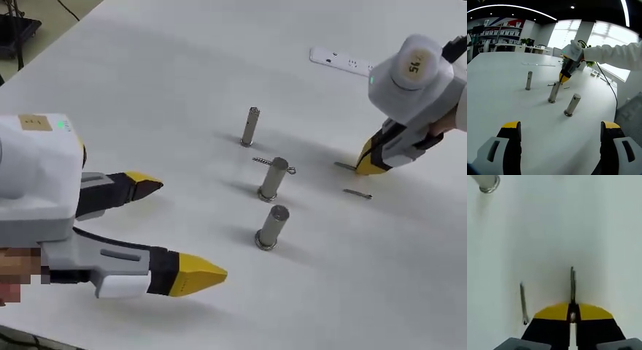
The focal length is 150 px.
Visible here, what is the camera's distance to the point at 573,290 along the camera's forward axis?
0.130 metres

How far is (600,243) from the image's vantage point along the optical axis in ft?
0.427

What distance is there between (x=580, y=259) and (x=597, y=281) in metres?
0.026

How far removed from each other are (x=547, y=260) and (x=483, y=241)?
0.068 m

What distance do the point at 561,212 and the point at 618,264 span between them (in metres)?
0.072

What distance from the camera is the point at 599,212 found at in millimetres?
131

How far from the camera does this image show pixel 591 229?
5.15 inches

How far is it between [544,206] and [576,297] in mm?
89

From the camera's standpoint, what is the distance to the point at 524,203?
13.4 centimetres

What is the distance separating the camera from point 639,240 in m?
0.128

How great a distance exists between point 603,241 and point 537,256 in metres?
0.061

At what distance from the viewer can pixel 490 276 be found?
134 mm

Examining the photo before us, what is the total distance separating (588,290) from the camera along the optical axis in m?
0.129

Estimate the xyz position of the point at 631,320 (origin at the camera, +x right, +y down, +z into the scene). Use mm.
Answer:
(75, 61, 127)

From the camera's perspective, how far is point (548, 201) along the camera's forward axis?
13.3 centimetres

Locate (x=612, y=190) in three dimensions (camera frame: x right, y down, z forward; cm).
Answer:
(6.0, -7.3, 13.1)

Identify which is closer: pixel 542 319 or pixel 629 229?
pixel 542 319

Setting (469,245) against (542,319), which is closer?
(542,319)

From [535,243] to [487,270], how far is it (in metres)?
0.055

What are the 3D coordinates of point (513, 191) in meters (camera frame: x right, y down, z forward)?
(-0.043, -0.071, 0.135)
